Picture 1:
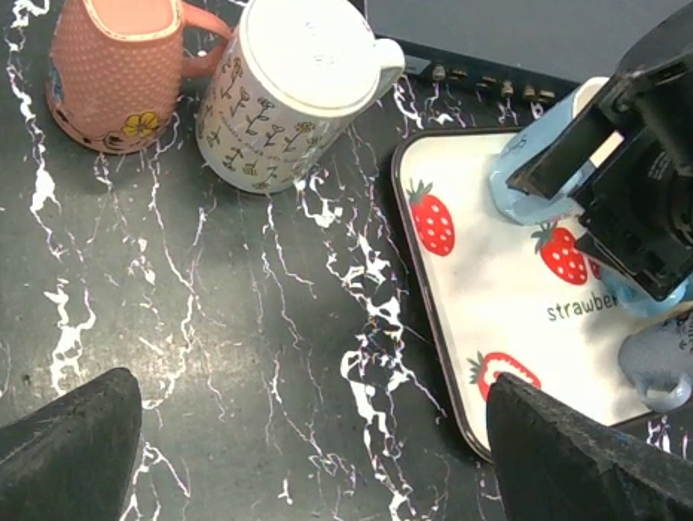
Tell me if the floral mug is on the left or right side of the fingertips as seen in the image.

Left.

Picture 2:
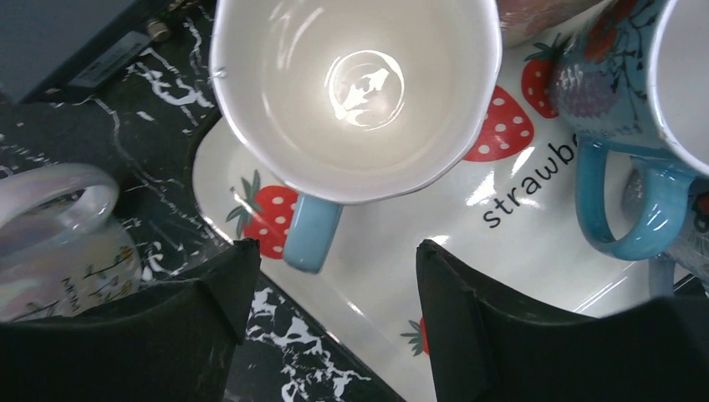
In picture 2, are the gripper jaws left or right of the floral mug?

Right.

